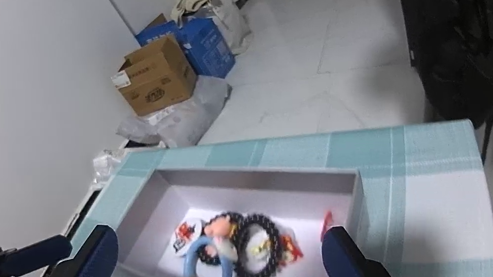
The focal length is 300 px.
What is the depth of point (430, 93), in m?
0.380
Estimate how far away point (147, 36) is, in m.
1.318
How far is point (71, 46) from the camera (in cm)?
106.3
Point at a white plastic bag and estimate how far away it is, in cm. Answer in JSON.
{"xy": [182, 123], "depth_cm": 110.9}
